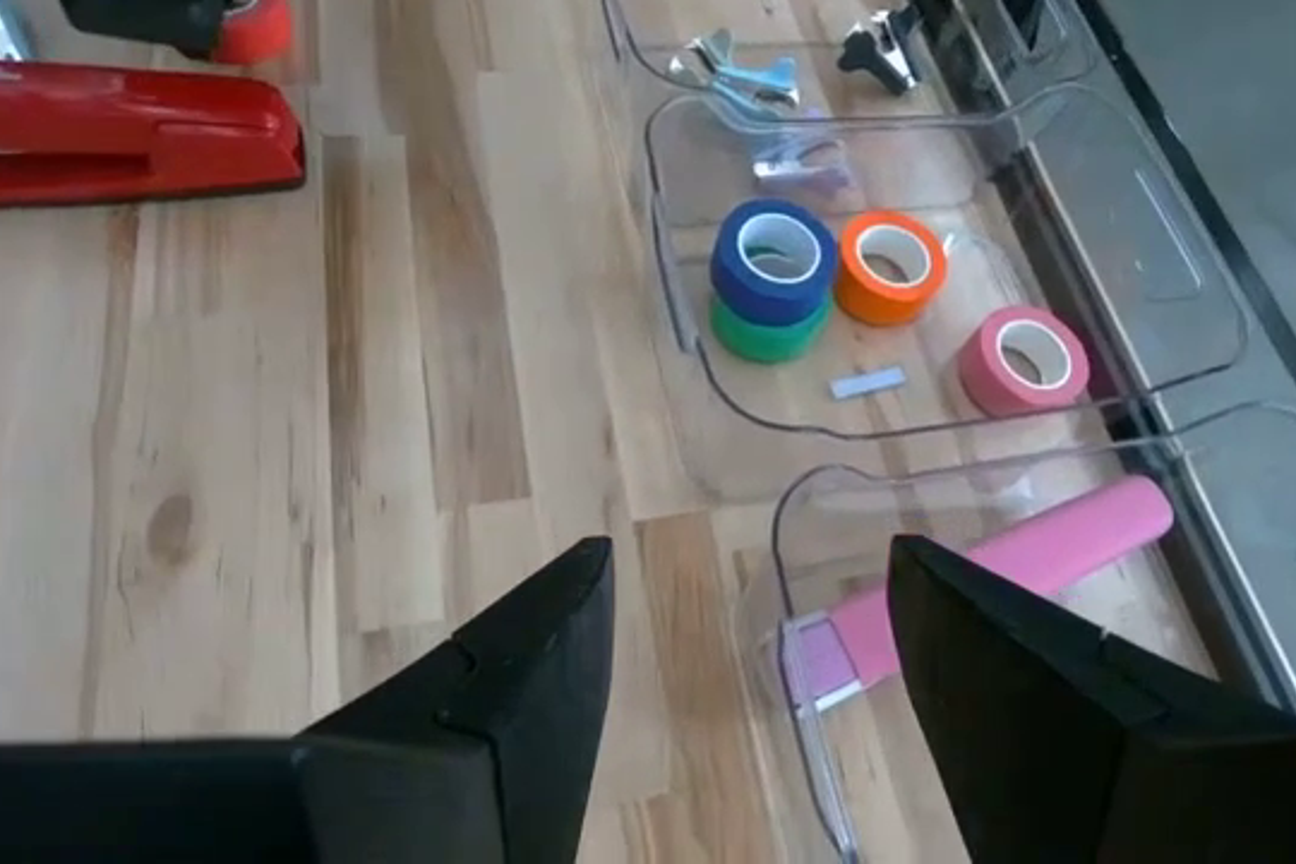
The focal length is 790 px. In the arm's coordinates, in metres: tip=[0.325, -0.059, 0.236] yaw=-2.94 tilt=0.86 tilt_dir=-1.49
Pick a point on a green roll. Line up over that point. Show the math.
Green roll: pixel (762, 344)
Where the gripper would land: (631, 755)
Gap right in the picture ≈ 0.060 m
Gap up in the picture ≈ 0.197 m
Picture right, in the arm's axes = (cos(yaw), sin(yaw)) = (cos(-2.94), sin(-2.94)) = (-0.980, -0.200)
Picture up, in the arm's axes = (-sin(yaw), cos(yaw)) = (0.200, -0.980)
Move = gap right × picture right + gap up × picture up = 0.060 × (-0.980, -0.200) + 0.197 × (0.200, -0.980) = (-0.019, -0.205) m
Goal = tip + move = (0.325, -0.059) + (-0.019, -0.205) = (0.306, -0.264) m
Distance to move = √((-0.019)² + (-0.205)²) = 0.206 m
Lined up to begin with (within 0.02 m)? 0.206 ≥ 0.02, so no
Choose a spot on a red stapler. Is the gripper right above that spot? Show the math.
Red stapler: pixel (32, 133)
Where the gripper would land: (631, 755)
Gap right in the picture ≈ -0.290 m
Gap up in the picture ≈ 0.257 m
Picture right, in the arm's axes = (cos(yaw), sin(yaw)) = (cos(-2.94), sin(-2.94)) = (-0.980, -0.200)
Picture up, in the arm's axes = (-sin(yaw), cos(yaw)) = (0.200, -0.980)
Move = gap right × picture right + gap up × picture up = -0.290 × (-0.980, -0.200) + 0.257 × (0.200, -0.980) = (0.336, -0.194) m
Goal = tip + move = (0.325, -0.059) + (0.336, -0.194) = (0.661, -0.253) m
Distance to move = √(0.336² + (-0.194)²) = 0.388 m
Lined up (within 0.02 m)? 0.388 ≥ 0.02, so no
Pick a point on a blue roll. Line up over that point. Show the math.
Blue roll: pixel (778, 250)
Where the gripper would land: (631, 755)
Gap right in the picture ≈ 0.066 m
Gap up in the picture ≈ 0.242 m
Picture right, in the arm's axes = (cos(yaw), sin(yaw)) = (cos(-2.94), sin(-2.94)) = (-0.980, -0.200)
Picture up, in the arm's axes = (-sin(yaw), cos(yaw)) = (0.200, -0.980)
Move = gap right × picture right + gap up × picture up = 0.066 × (-0.980, -0.200) + 0.242 × (0.200, -0.980) = (-0.016, -0.250) m
Goal = tip + move = (0.325, -0.059) + (-0.016, -0.250) = (0.309, -0.309) m
Distance to move = √((-0.016)² + (-0.250)²) = 0.251 m
Lined up to begin with (within 0.02 m)? 0.251 ≥ 0.02, so no
